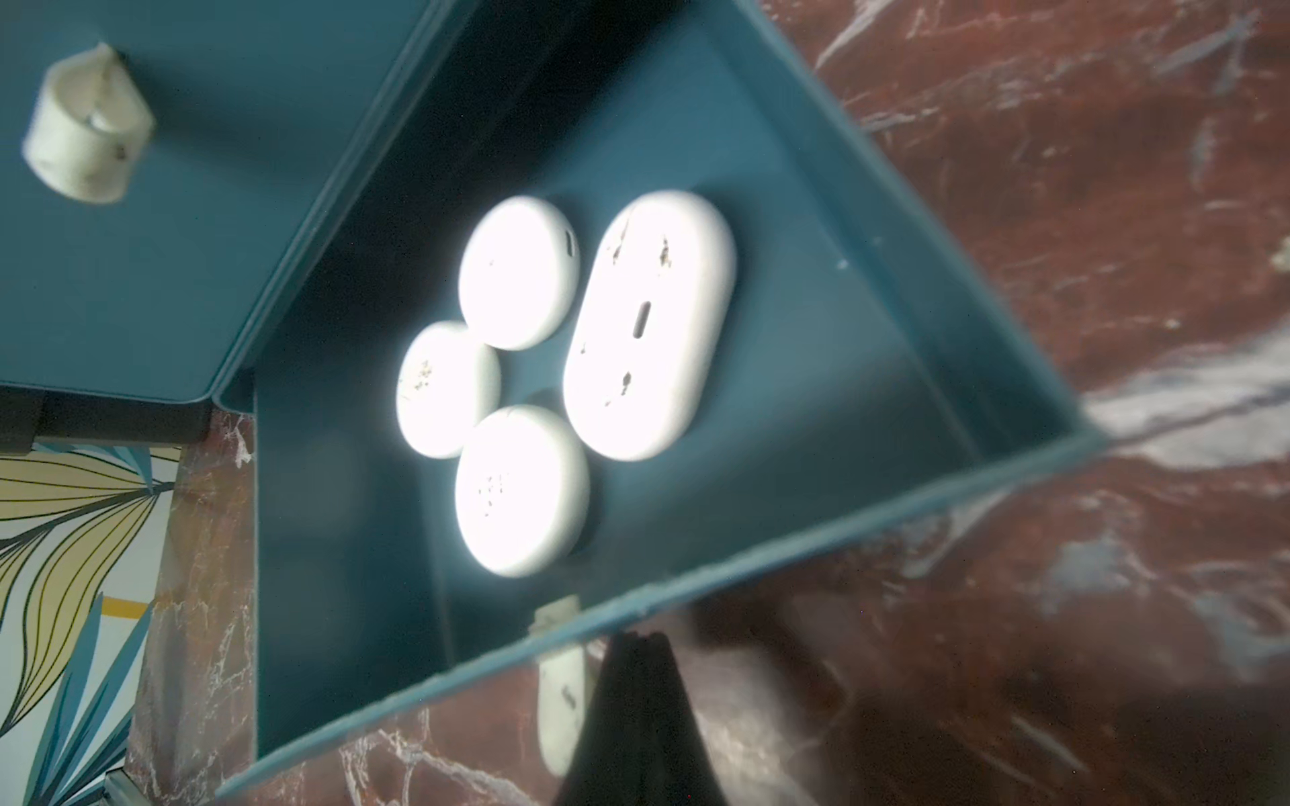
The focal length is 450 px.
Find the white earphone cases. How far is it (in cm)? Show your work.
Position in the image: (650, 325)
Opposite edges: (581, 304), (715, 346)
Size in pixels = √((715 - 581)² + (346 - 304)²) = 140 px
Physical size ≈ 3.6 cm
Depth = focal length · physical size / size in pixels = 450 · 3.6 / 140 = 11.6 cm
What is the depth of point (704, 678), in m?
0.12
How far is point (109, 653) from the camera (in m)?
0.48
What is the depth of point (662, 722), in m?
0.07
